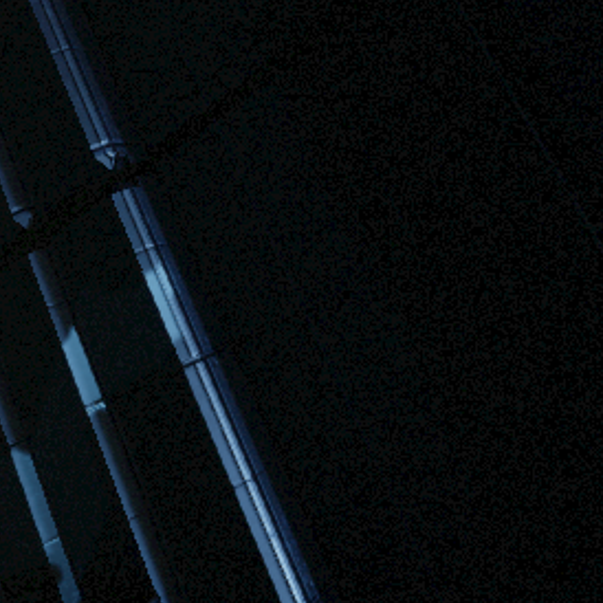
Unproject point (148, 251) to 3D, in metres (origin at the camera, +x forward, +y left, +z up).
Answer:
(4.37, 1.00, 0.32)

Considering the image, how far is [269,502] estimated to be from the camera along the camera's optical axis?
4404 millimetres

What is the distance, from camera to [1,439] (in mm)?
5304

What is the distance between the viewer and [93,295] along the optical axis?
4585 millimetres

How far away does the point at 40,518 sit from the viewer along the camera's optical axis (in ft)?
17.3

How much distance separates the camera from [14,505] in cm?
535

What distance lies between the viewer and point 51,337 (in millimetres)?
4847

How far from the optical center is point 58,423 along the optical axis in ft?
16.3

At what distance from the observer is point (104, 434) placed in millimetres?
4813

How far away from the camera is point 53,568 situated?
17.3 ft

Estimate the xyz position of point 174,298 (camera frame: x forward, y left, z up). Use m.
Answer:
(4.38, 0.82, 0.03)
